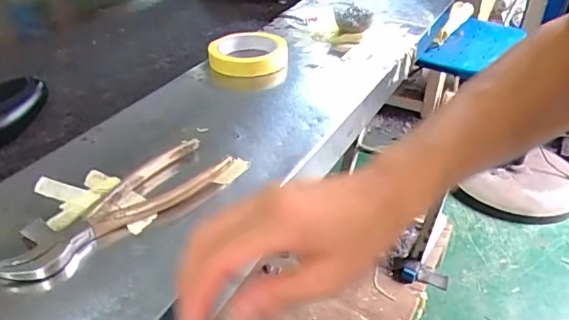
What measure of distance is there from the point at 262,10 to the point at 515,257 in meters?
0.982

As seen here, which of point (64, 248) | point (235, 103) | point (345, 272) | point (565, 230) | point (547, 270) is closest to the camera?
point (345, 272)

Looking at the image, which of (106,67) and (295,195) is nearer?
(295,195)

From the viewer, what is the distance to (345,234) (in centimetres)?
30.2

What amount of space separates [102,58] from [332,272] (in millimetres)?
624

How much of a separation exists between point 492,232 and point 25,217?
52.30 inches

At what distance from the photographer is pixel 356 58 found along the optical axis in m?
0.688

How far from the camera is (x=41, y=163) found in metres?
0.463

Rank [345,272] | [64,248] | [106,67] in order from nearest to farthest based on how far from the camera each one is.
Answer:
[345,272] < [64,248] < [106,67]

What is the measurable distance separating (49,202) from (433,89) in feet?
5.944

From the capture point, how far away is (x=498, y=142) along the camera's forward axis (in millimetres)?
377

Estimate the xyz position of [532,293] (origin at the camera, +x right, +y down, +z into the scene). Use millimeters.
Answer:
(649, 348, 1265)

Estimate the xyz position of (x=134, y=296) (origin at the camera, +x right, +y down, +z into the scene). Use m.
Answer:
(-0.105, 0.095, 0.339)

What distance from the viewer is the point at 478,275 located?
1.294 metres

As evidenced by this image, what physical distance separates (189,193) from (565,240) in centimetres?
138.9

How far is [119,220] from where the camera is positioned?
0.384 meters

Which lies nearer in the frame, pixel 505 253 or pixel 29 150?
pixel 29 150

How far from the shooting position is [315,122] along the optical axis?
21.01 inches

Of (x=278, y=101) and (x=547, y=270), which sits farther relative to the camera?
(x=547, y=270)

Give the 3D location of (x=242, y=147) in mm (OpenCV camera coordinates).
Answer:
(-43, -13, 492)

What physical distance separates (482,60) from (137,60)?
0.607 m

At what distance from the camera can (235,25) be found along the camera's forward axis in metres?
0.911

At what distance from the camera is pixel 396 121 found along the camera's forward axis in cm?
193.7
